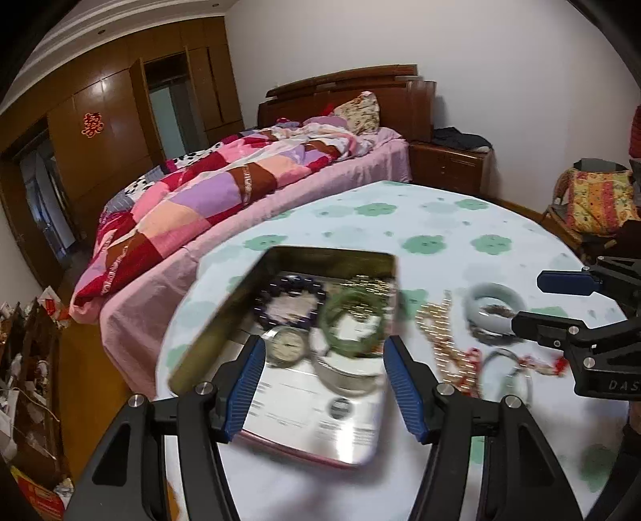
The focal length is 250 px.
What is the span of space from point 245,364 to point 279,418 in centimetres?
10.5

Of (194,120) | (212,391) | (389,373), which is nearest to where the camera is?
(212,391)

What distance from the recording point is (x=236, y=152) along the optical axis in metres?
1.126

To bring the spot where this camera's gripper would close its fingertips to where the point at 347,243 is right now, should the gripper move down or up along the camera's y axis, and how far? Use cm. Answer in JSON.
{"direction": "up", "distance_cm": 8.1}

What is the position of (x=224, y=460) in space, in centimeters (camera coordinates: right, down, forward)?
(-7.5, 13.9, 13.6)

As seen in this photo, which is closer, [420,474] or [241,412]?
[241,412]

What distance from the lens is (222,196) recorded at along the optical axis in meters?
0.824

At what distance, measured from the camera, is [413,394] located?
0.247 ft

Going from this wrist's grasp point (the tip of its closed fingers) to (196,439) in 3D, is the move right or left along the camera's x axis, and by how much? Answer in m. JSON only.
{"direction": "left", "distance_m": 0.035}

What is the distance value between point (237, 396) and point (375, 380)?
0.136 metres

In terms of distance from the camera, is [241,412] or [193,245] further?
[193,245]

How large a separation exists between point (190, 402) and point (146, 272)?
78.7 centimetres

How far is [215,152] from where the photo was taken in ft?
3.548

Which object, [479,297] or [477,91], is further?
[477,91]

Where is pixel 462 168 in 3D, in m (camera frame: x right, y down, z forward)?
(0.874, -0.671, 1.259)

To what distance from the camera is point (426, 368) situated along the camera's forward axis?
0.284ft

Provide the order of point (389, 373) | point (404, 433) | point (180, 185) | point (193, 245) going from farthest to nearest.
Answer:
point (180, 185) > point (193, 245) > point (404, 433) > point (389, 373)

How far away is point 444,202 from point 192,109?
11.405 feet

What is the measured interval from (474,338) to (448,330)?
2.9 centimetres

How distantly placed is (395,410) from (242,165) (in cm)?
109.0

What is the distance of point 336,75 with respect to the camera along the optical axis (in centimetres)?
161.9

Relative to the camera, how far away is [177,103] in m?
2.517

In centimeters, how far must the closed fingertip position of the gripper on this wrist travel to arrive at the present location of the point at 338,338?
9.8

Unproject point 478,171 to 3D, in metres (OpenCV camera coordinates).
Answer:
(0.949, -0.639, 1.195)

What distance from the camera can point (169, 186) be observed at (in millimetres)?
893

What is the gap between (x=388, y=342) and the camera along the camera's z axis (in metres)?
0.113

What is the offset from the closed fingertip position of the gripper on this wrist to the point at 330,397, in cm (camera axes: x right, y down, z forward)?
(0.6, 6.1, 4.7)
